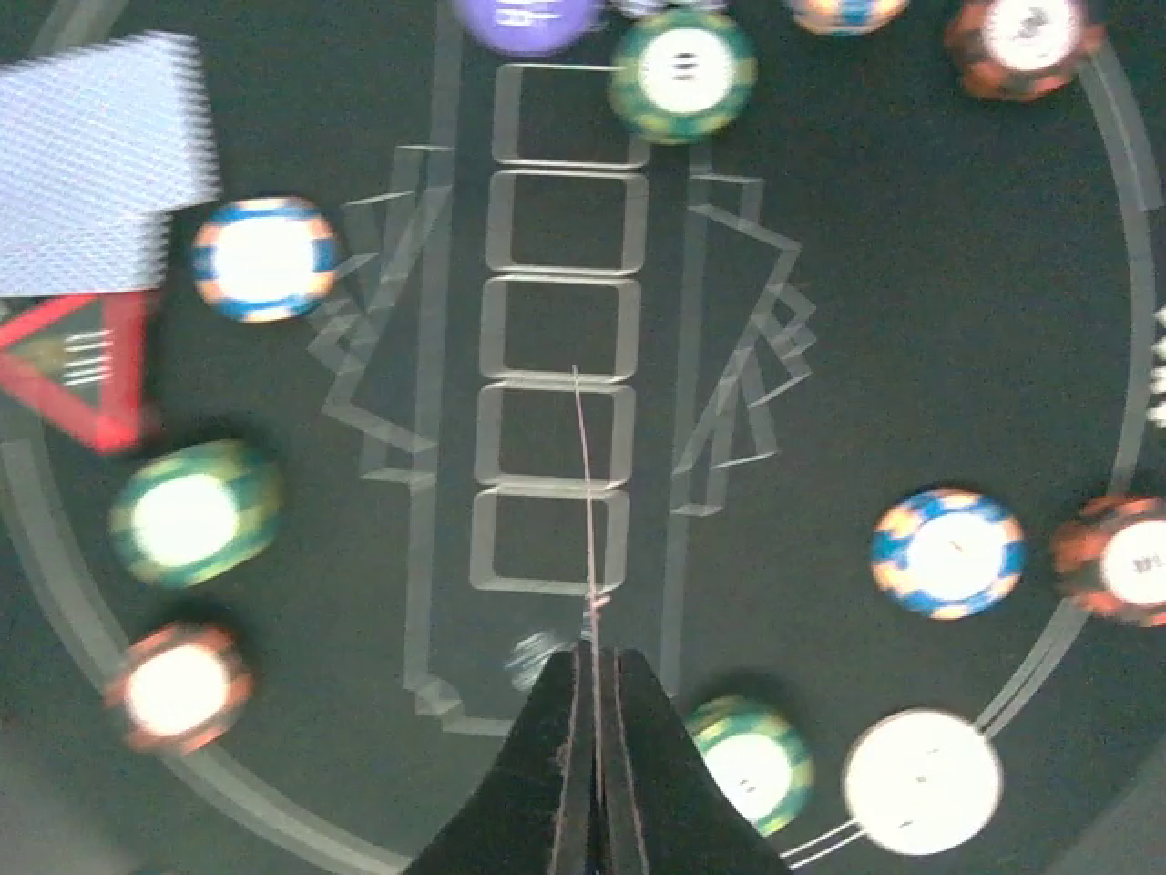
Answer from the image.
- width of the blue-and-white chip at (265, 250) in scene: 4.7 cm
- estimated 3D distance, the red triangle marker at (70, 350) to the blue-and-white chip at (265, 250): 7.2 cm
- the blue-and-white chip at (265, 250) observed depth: 23.3 cm
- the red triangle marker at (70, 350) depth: 23.2 cm
